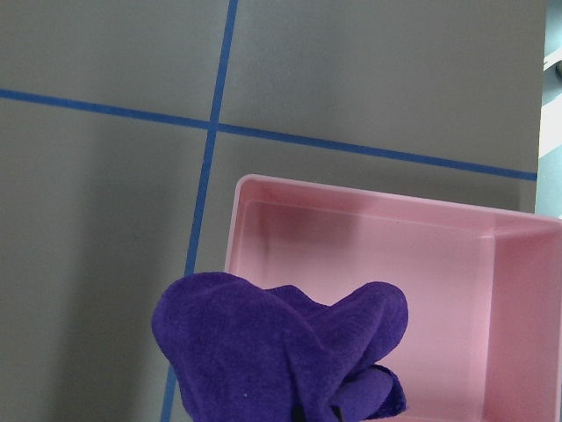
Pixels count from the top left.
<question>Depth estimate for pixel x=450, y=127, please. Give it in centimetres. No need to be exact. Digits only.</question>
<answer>50</answer>
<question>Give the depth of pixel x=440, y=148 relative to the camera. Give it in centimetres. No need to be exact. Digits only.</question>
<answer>50</answer>
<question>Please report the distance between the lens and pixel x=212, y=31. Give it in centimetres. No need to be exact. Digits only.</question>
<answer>48</answer>
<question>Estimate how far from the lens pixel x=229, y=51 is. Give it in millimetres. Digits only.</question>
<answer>482</answer>
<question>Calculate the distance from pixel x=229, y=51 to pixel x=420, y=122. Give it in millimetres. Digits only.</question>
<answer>246</answer>
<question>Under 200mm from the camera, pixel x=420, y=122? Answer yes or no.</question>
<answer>no</answer>
